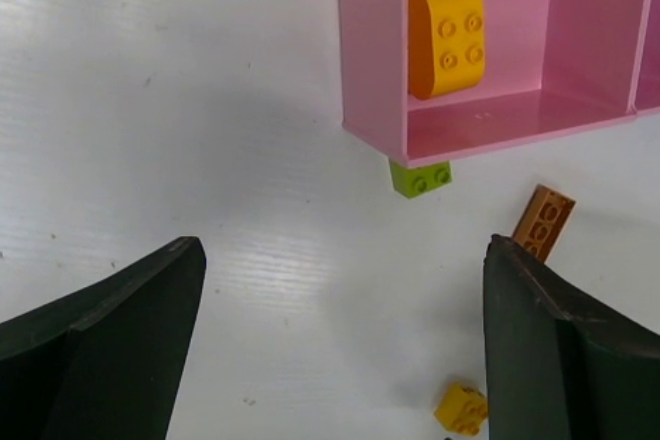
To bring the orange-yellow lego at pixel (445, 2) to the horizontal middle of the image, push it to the left.
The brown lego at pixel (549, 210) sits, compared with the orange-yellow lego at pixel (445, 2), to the right in the photo.
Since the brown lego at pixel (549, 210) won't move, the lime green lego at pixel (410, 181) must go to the right in the image to meet it.
